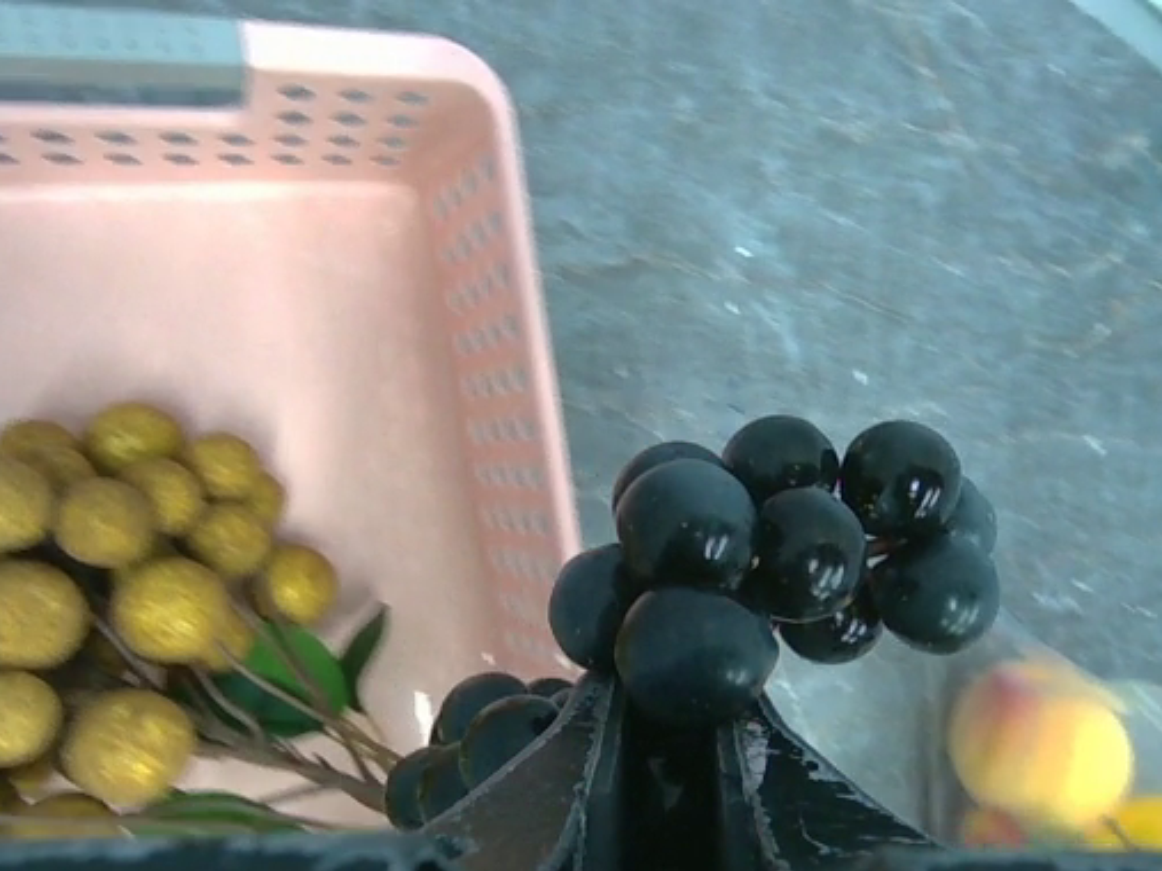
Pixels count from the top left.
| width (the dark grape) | 1.5 cm |
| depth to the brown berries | 23.3 cm |
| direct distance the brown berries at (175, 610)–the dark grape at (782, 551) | 18.7 cm |
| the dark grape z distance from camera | 11.9 cm |
